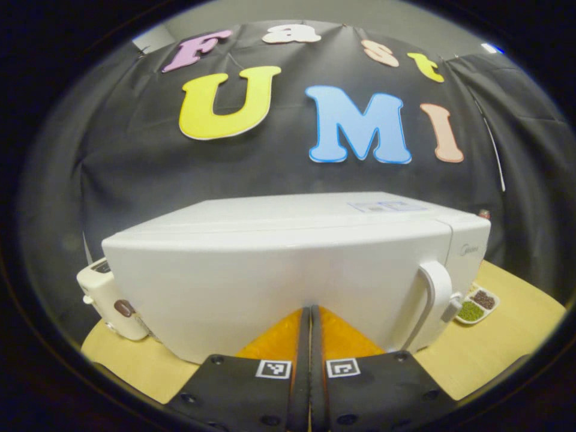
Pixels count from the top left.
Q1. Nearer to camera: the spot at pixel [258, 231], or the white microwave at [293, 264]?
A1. The white microwave at [293, 264] is closer to the camera.

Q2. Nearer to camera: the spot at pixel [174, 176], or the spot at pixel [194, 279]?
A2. The spot at pixel [194, 279] is closer to the camera.

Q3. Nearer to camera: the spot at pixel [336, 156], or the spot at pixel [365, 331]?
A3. The spot at pixel [365, 331] is closer to the camera.

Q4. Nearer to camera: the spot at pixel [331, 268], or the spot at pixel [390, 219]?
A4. The spot at pixel [331, 268] is closer to the camera.

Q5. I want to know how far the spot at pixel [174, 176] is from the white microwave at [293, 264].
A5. That's roughly 566 mm.

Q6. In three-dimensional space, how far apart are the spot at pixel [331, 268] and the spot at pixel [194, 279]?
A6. ~105 mm

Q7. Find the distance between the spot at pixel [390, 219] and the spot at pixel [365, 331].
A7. It comes to 129 mm.

